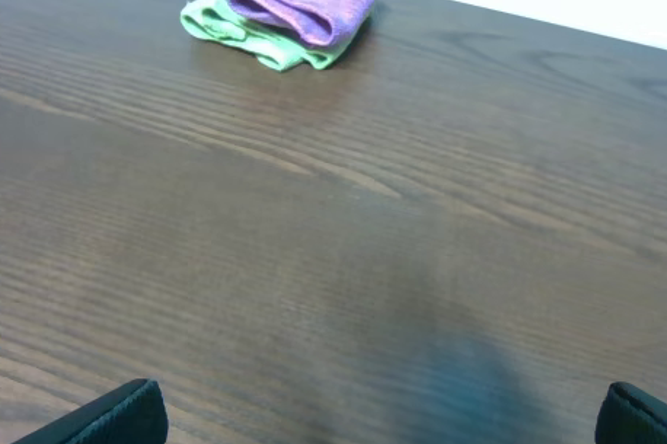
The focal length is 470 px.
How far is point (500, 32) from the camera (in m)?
0.508
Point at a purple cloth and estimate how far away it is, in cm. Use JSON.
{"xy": [310, 5], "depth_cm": 36.9}
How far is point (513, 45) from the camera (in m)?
0.490
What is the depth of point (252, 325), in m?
0.240
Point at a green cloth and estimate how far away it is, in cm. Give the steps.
Position in the image: (210, 21)
Edge pixels: (194, 0), (328, 65)
Size in pixels = sqrt((328 - 194)**2 + (65 - 0)**2) = 149 px
Physical size ~ 12.6 cm
Depth = focal length * physical size / size in pixels = 470 * 12.6 / 149 = 39.7 cm
